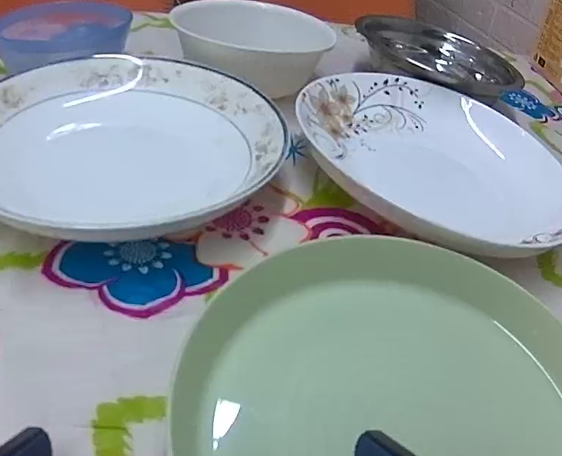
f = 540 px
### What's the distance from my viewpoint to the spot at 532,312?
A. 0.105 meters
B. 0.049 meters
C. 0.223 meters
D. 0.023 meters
C.

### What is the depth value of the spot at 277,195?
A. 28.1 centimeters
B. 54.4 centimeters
A.

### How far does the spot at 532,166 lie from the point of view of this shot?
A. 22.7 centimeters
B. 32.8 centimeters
B.

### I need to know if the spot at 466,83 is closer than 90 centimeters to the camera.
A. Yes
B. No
A.

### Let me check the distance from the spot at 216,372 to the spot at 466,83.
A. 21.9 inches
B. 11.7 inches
B.

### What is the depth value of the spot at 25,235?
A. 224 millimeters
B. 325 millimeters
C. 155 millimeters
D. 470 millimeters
A.

